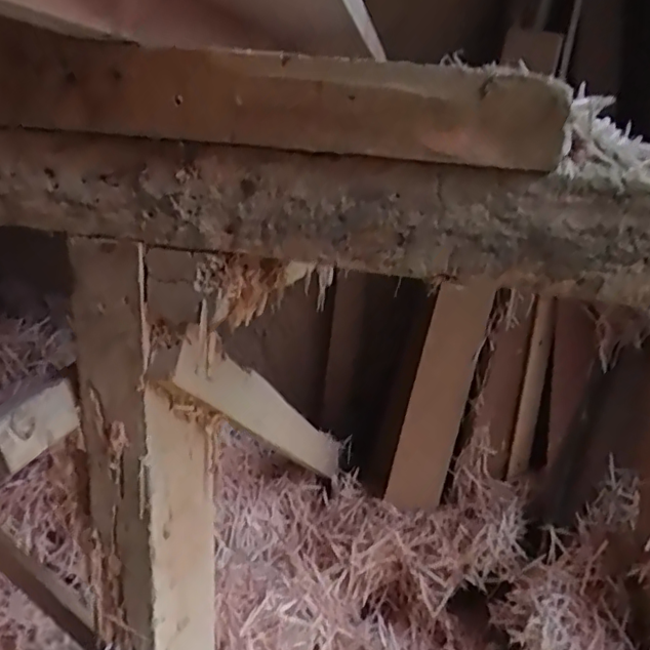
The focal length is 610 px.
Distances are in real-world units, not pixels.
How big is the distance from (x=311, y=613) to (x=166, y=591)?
355 mm

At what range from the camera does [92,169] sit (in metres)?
0.371

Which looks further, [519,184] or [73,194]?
[73,194]

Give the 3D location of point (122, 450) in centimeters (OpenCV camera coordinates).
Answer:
(-13.4, 8.3, 40.5)

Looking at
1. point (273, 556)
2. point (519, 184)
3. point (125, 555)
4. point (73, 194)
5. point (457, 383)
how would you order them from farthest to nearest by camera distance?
point (457, 383) → point (273, 556) → point (125, 555) → point (73, 194) → point (519, 184)

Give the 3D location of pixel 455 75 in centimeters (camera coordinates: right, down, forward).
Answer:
(6.9, -13.2, 32.4)

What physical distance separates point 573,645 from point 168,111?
707 millimetres

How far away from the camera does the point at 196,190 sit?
359 millimetres

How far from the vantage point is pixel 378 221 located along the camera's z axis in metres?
0.345

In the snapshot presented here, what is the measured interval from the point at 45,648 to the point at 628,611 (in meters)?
0.681

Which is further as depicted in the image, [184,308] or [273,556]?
[273,556]

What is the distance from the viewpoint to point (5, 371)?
83.9 cm

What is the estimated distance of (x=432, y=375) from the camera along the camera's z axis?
1.102m

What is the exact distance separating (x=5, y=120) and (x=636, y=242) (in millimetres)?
355

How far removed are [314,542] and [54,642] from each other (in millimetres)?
344

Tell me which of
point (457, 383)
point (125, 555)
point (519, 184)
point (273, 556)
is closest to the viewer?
point (519, 184)

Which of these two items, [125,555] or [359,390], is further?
[359,390]

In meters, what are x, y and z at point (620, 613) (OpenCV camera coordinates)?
(0.349, 0.340, 0.723)

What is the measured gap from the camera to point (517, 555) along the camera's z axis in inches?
31.38

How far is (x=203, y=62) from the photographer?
13.06 inches

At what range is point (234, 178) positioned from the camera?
0.359 metres

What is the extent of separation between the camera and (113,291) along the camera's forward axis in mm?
381

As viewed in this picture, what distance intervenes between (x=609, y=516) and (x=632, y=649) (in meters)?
0.165
